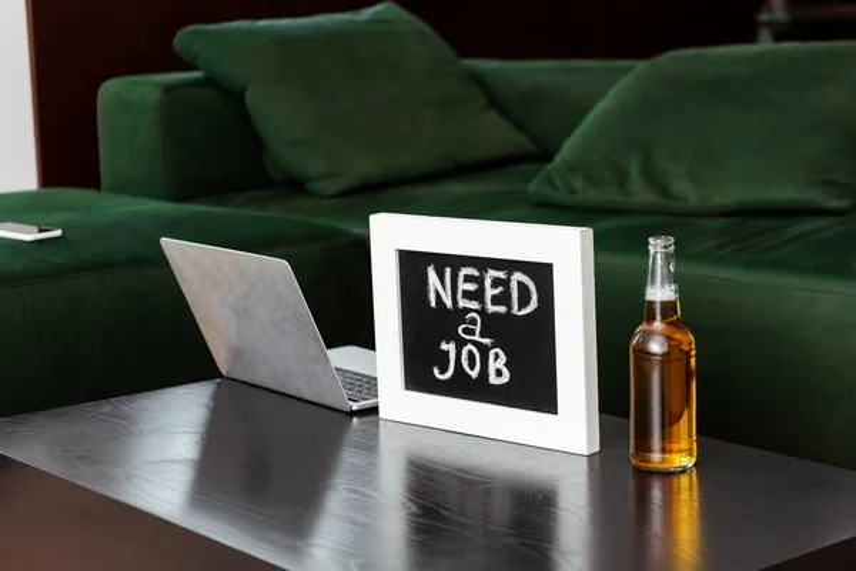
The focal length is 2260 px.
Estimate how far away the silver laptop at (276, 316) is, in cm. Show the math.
Edges: (161, 238), (377, 405)
Real size ≈ 31.8 cm
Size in the image = √((377 − 161)² + (405 − 238)²) = 273 px
Depth = focal length × real size ÷ size in the image = 2260 × 31.8 ÷ 273 = 263.3 cm
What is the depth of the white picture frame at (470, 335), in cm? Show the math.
Edges: (484, 221), (484, 438)
Real size ≈ 23.1 cm
Size in the image = 438 − 221 = 217 px
Depth = focal length × real size ÷ size in the image = 2260 × 23.1 ÷ 217 = 240.6 cm
